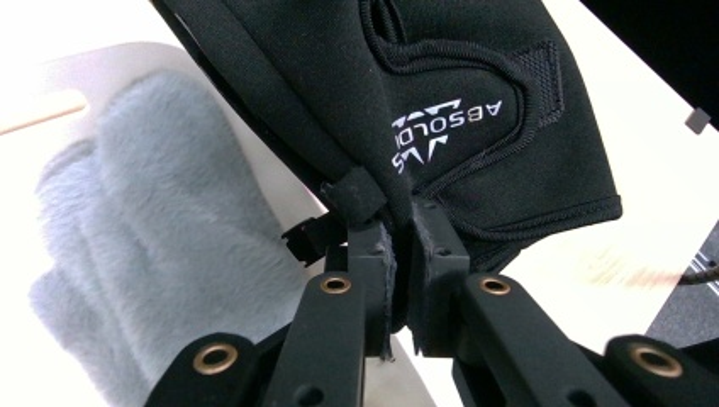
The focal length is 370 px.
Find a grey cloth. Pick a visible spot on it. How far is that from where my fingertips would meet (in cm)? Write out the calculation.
Where the fingertips would meet: at (390, 228), depth ≈ 11.4 cm
Grey cloth: at (175, 270), depth ≈ 18.1 cm
Ahead = object depth − fingertip depth = 18.1 − 11.4 = 6.7 cm
Right of the fingertips ≈ -10.1 cm
Down from the fingertips ≈ 2.6 cm
Total distance = √(ahead² + right² + down²) = √(6.7² + (-10.1)² + 2.6²) = 12.4 cm
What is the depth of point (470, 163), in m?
0.112
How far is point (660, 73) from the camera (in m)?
0.507
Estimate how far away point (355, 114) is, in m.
0.085
